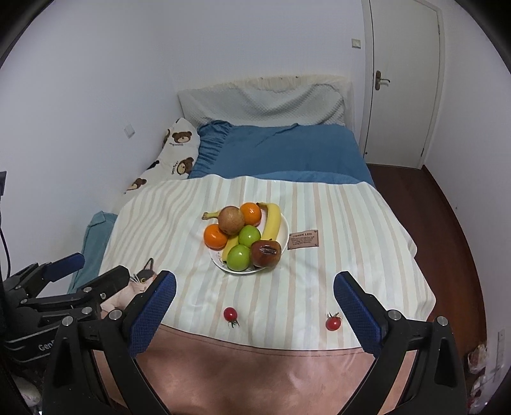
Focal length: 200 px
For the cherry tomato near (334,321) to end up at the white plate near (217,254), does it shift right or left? left
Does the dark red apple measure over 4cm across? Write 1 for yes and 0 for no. 1
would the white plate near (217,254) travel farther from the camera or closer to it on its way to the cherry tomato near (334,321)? closer
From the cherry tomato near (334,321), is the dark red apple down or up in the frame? up
